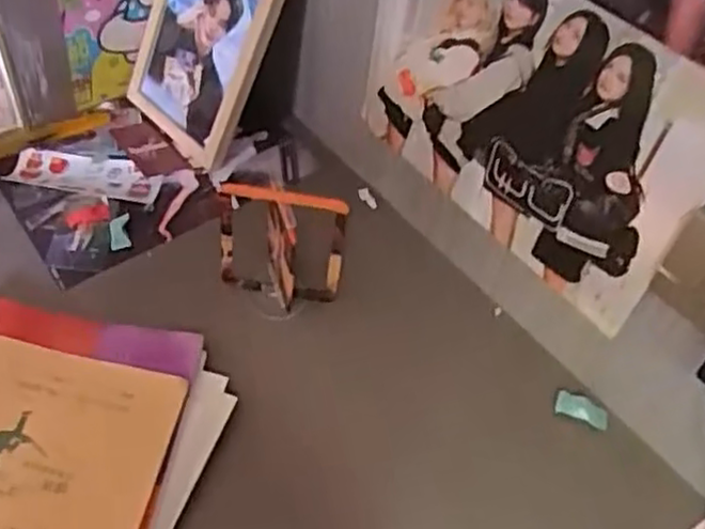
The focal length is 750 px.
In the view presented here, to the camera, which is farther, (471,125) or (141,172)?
(141,172)

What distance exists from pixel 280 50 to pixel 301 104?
57 millimetres

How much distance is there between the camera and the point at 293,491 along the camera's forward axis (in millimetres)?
614

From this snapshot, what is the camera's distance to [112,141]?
719 mm

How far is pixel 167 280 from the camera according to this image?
0.643 metres

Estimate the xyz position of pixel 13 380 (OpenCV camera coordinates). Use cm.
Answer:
(-26.0, 8.9, 54.1)

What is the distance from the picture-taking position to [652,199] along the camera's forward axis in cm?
49.7

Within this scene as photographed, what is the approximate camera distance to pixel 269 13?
0.637 metres

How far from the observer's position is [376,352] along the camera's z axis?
66.5 cm

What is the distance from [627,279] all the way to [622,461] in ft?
0.465

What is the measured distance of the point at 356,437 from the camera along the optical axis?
63.5 centimetres

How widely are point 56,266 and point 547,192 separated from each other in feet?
1.339

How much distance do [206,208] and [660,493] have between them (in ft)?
1.398

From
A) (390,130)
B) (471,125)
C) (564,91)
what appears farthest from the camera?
(390,130)

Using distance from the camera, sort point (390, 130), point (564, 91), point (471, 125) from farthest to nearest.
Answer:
point (390, 130) > point (471, 125) > point (564, 91)

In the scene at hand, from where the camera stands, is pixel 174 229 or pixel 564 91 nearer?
pixel 564 91

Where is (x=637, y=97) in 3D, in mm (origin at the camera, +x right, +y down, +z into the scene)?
(158, -96, 471)

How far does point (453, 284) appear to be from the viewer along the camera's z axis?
2.227 feet

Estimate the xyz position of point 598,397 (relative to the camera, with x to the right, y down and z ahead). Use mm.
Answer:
(179, 100, 611)

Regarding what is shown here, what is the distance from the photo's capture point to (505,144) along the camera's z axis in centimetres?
56.7

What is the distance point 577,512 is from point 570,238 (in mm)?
198

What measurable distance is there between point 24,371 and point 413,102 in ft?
1.233

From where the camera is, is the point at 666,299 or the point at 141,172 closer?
the point at 666,299
